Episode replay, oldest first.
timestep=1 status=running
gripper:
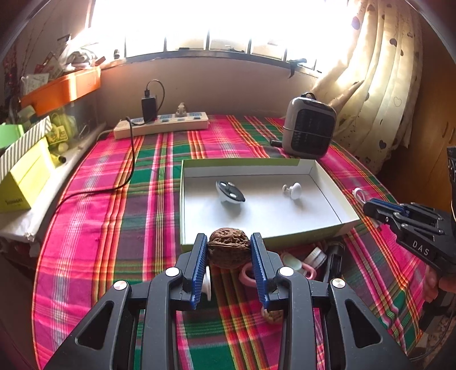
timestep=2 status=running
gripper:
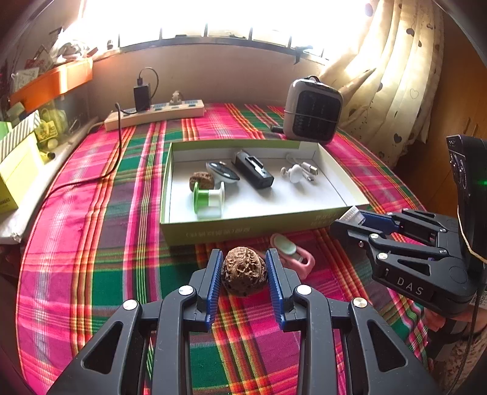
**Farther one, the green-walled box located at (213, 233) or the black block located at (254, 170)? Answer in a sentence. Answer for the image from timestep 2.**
The black block is more distant.

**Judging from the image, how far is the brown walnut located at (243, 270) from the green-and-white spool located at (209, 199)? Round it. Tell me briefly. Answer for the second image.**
Roughly 11 cm in a straight line.

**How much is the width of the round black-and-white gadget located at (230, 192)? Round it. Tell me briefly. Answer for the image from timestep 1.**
4 cm wide.

